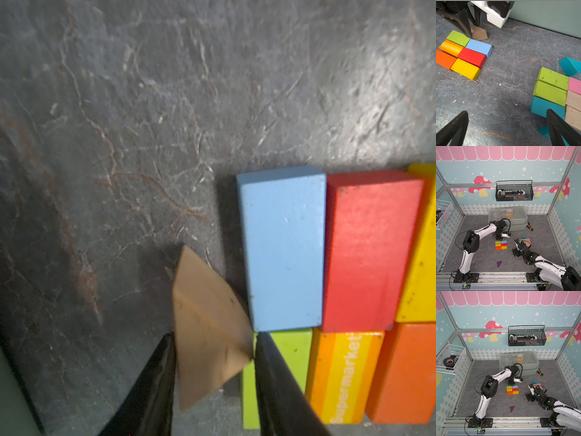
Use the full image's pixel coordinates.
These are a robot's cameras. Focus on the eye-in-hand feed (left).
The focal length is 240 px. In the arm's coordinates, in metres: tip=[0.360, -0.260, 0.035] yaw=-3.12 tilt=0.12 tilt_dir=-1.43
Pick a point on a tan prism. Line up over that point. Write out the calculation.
Tan prism: at (202, 302)
Spot straight below the gripper: (215, 348)
Gap right in the picture ≈ -0.006 m
Gap up in the picture ≈ 0.018 m
Picture right, in the arm's axes = (cos(yaw), sin(yaw)) = (cos(-3.12), sin(-3.12)) = (-1.000, -0.022)
Picture up, in the arm's axes = (-sin(yaw), cos(yaw)) = (0.022, -1.000)
Move = gap right · picture right + gap up · picture up = -0.006 · (-1.000, -0.022) + 0.018 · (0.022, -1.000) = (0.006, -0.018) m
Target = tip + move = (0.360, -0.260) + (0.006, -0.018) = (0.366, -0.278) m
Length of the move = √(0.006² + (-0.018)²) = 0.019 m
Lined up before moving (within 0.02 m)? 0.019 < 0.02, so yes
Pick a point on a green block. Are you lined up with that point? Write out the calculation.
Green block: at (293, 351)
Spot straight below the gripper: (215, 348)
Gap right in the picture ≈ 0.034 m
Gap up in the picture ≈ -0.010 m
Picture right, in the arm's axes = (cos(yaw), sin(yaw)) = (cos(-3.12), sin(-3.12)) = (-1.000, -0.022)
Picture up, in the arm's axes = (-sin(yaw), cos(yaw)) = (0.022, -1.000)
Move = gap right · picture right + gap up · picture up = 0.034 · (-1.000, -0.022) + (-0.010) · (0.022, -1.000) = (-0.034, 0.009) m
Target = tip + move = (0.360, -0.260) + (-0.034, 0.009) = (0.326, -0.251) m
Length of the move = √((-0.034)² + 0.009²) = 0.035 m
Lined up (within 0.02 m)? 0.035 ≥ 0.02, so no
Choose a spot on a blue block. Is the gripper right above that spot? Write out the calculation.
Blue block: at (281, 244)
Spot straight below the gripper: (215, 348)
Gap right in the picture ≈ 0.024 m
Gap up in the picture ≈ 0.038 m
Picture right, in the arm's axes = (cos(yaw), sin(yaw)) = (cos(-3.12), sin(-3.12)) = (-1.000, -0.022)
Picture up, in the arm's axes = (-sin(yaw), cos(yaw)) = (0.022, -1.000)
Move = gap right · picture right + gap up · picture up = 0.024 · (-1.000, -0.022) + 0.038 · (0.022, -1.000) = (-0.023, -0.039) m
Target = tip + move = (0.360, -0.260) + (-0.023, -0.039) = (0.337, -0.299) m
Length of the move = √((-0.023)² + (-0.039)²) = 0.045 m
Lined up (within 0.02 m)? 0.045 ≥ 0.02, so no
